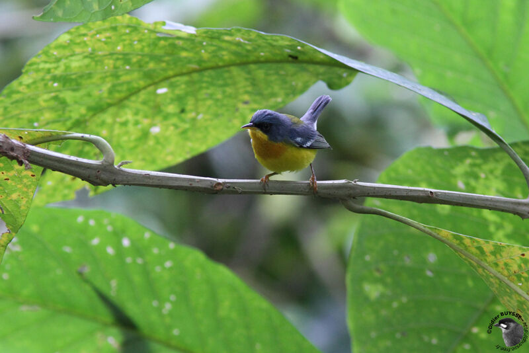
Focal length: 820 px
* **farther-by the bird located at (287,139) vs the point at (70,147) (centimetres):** 10.3
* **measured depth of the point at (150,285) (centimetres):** 60.4
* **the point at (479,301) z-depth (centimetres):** 58.7
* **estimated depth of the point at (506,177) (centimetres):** 57.1
